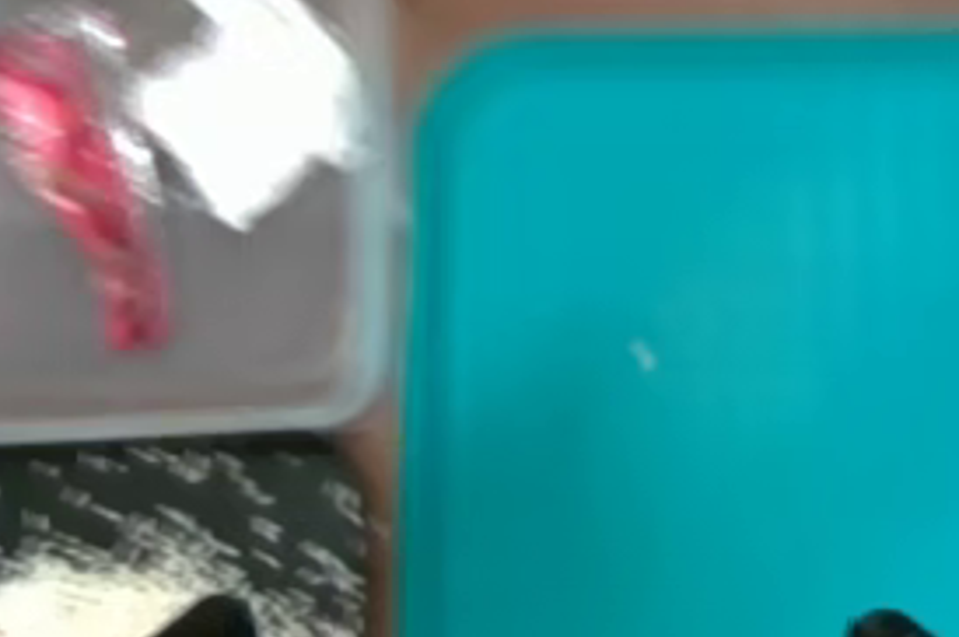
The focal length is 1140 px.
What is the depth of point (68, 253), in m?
0.459
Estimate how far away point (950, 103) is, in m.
0.452
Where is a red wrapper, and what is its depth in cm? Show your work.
Pixel: (82, 166)
Edges: (6, 28), (170, 325)
Apparent size = √((170 - 6)² + (325 - 28)²) = 339 px
Physical size ≈ 13.1 cm
Distance = focal length · physical size / apparent size = 1140 · 13.1 / 339 = 44.1 cm
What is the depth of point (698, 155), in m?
0.454
